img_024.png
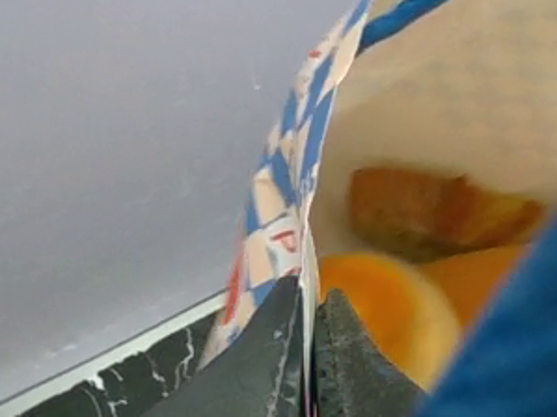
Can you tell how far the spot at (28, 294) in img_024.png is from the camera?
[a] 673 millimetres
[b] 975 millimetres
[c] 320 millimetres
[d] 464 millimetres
[d]
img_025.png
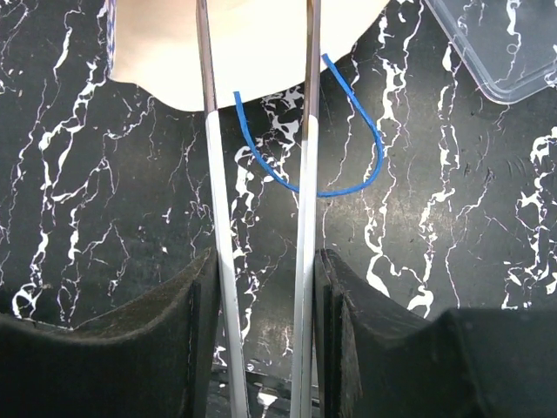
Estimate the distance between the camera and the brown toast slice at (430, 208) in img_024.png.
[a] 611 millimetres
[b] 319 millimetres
[b]
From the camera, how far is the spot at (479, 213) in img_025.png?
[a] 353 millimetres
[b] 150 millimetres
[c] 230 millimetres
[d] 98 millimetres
[a]
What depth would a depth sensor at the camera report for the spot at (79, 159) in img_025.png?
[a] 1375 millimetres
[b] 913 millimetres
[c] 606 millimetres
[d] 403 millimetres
[d]
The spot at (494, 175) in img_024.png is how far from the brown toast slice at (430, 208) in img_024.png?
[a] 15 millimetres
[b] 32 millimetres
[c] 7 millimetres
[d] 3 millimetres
[b]
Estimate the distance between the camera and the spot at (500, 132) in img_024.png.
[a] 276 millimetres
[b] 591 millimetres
[a]
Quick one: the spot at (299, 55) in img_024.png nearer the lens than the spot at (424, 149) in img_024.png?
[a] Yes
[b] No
[b]
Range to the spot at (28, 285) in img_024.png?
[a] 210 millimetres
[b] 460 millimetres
[b]
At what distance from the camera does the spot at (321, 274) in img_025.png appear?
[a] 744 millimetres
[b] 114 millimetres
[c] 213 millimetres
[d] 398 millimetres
[b]
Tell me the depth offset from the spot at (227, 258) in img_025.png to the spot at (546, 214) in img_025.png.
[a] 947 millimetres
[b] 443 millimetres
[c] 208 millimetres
[c]
